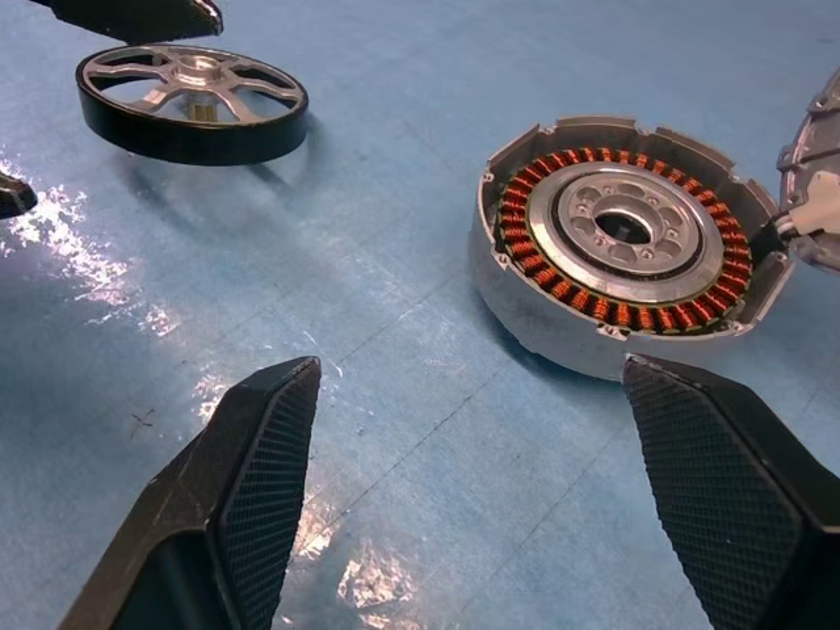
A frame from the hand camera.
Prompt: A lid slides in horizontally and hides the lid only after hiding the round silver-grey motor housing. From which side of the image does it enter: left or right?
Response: left

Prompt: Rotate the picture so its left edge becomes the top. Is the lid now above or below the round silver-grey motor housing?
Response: below

